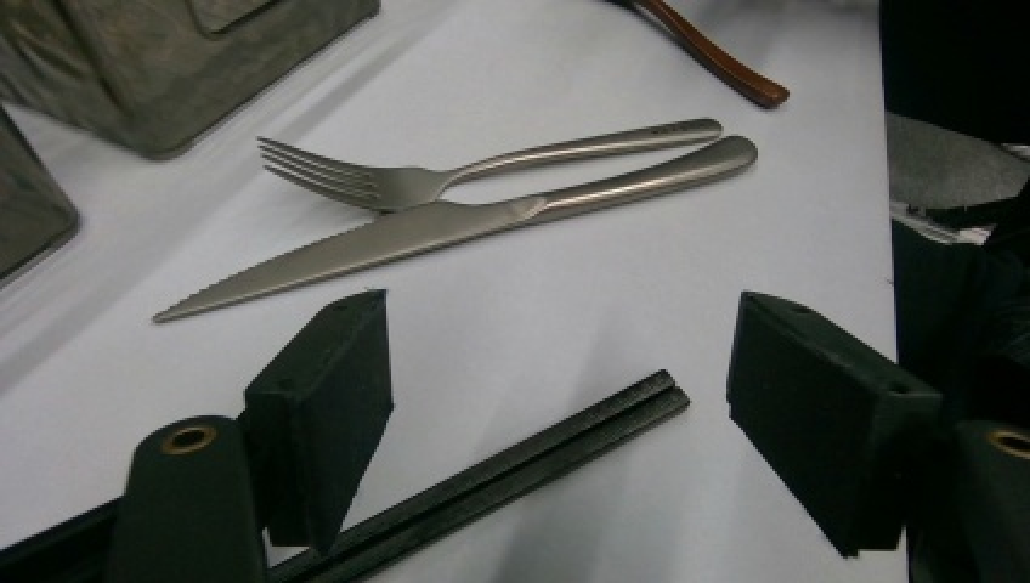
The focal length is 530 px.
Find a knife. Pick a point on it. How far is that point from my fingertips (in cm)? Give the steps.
Where the fingertips would meet: pixel (562, 321), depth ≈ 11.2 cm
Knife: pixel (440, 224), depth ≈ 18.6 cm
Ahead = object depth - fingertip depth = 18.6 - 11.2 = 7.4 cm
Right of the fingertips ≈ -3.6 cm
Down from the fingertips ≈ -3.0 cm
Distance = √(ahead² + right² + down²) = √(7.4² + (-3.6)² + (-3.0)²) = 8.8 cm
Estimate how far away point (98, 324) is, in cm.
15.2
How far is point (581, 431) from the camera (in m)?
0.145
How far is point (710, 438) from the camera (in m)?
0.150
